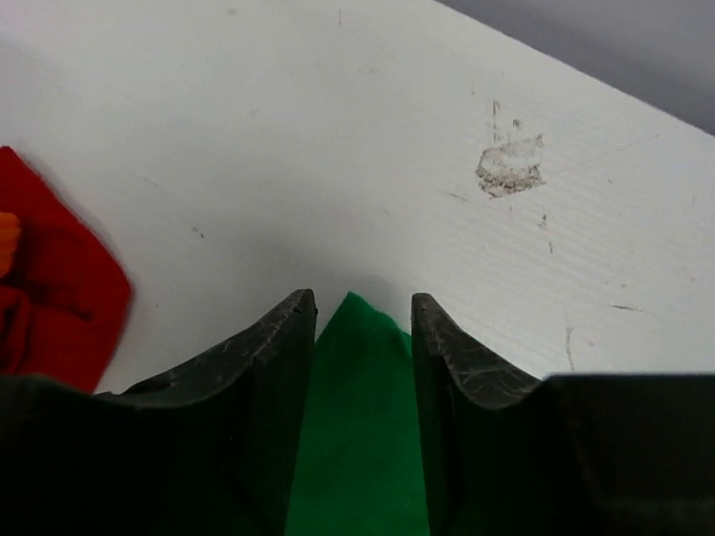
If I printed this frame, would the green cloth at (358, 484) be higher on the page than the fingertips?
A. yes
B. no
B
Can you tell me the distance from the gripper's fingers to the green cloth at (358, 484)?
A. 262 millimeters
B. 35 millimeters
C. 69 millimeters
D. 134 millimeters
C
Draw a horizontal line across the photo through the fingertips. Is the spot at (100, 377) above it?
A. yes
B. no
B
